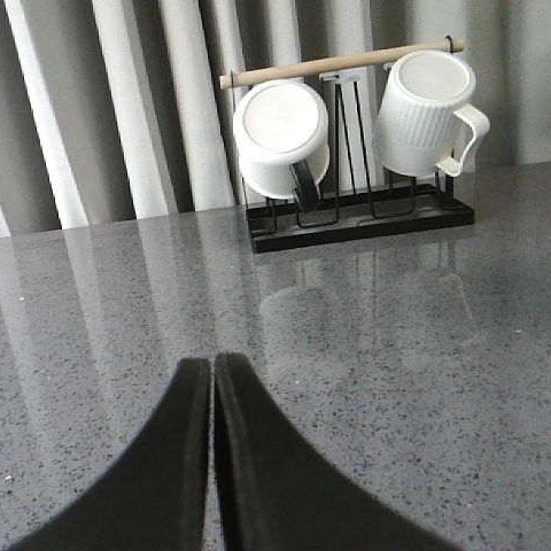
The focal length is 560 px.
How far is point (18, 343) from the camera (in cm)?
46.0
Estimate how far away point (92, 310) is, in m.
0.503
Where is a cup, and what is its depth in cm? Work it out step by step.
Pixel: (432, 85)
Edge pixels: (418, 176), (451, 54)
Size in the image = √((451 - 418)² + (176 - 54)²) = 126 px
Physical size ≈ 11.8 cm
Depth = focal length · physical size / size in the image = 560 · 11.8 / 126 = 52.4 cm
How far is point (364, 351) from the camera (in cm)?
37.1
